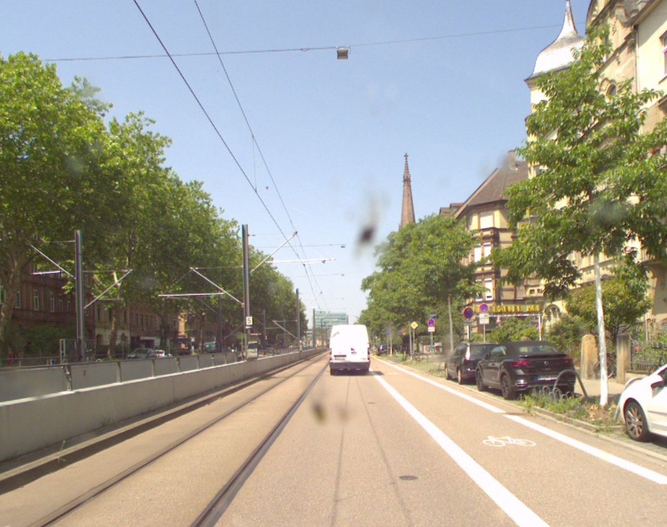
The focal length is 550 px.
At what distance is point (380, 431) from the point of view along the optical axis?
962 cm

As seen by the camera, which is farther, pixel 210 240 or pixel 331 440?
pixel 210 240

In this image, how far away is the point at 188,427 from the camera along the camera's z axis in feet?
34.8

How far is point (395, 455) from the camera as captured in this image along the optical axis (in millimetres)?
7481

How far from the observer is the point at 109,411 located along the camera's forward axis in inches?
389

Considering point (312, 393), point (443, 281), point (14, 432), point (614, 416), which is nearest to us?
point (14, 432)

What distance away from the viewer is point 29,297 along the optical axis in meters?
57.3

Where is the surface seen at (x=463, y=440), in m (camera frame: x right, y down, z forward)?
(2.05, 2.76, 8.45)

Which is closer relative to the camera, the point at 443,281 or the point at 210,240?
the point at 443,281

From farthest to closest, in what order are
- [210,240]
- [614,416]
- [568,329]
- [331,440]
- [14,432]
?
[210,240] → [568,329] → [614,416] → [331,440] → [14,432]

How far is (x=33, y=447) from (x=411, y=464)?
5.15 m

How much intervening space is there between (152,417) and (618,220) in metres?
10.1

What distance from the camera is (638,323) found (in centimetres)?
2319

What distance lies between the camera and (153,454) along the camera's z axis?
304 inches

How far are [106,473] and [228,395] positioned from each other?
10972mm

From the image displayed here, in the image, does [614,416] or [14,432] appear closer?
[14,432]

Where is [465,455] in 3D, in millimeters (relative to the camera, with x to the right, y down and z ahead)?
(1820, 2610, 7372)

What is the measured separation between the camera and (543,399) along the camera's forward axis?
39.4 ft

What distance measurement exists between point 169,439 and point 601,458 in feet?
21.7

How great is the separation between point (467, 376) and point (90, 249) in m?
25.6

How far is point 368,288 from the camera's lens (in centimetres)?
7152

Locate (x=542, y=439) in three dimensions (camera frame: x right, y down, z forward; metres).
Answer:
(3.33, 2.77, 8.55)

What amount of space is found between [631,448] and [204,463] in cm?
605
